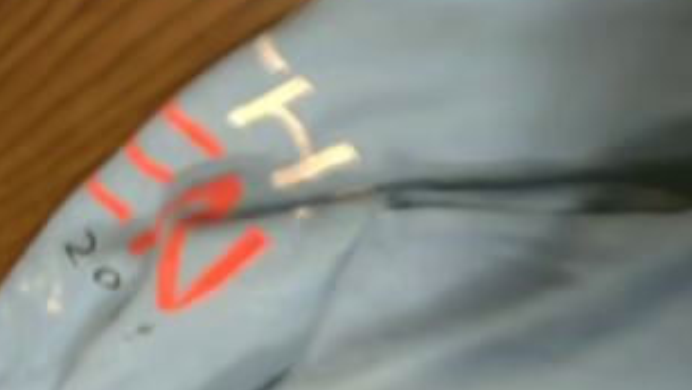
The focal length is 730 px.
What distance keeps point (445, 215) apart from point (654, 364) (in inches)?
2.77

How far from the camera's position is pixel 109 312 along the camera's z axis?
10.97 inches

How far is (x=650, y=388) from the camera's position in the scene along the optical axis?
0.20m

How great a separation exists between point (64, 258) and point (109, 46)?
86mm

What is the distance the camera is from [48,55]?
254mm

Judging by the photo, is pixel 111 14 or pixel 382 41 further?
pixel 111 14

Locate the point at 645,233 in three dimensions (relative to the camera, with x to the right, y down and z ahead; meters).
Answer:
(0.078, 0.010, 0.191)

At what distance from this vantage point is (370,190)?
0.23 m

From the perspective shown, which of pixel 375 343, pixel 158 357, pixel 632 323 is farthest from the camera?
pixel 158 357

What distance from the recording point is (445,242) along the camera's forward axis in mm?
213

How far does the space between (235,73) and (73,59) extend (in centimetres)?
6.6

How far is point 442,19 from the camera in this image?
0.20m

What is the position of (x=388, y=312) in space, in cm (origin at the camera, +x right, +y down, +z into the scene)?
(1.3, 3.7, 23.0)

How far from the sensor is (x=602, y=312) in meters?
0.20

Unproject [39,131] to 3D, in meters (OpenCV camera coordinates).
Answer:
(-0.113, -0.023, 0.270)

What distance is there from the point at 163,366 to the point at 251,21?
0.13 m

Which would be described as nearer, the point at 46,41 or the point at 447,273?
the point at 447,273

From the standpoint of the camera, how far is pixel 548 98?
19.6 centimetres

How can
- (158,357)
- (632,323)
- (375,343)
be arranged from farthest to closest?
(158,357)
(375,343)
(632,323)

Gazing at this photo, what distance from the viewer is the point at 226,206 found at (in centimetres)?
24.5

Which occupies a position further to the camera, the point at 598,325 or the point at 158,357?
the point at 158,357

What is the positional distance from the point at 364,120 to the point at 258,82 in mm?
34

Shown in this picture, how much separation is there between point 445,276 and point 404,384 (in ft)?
0.15
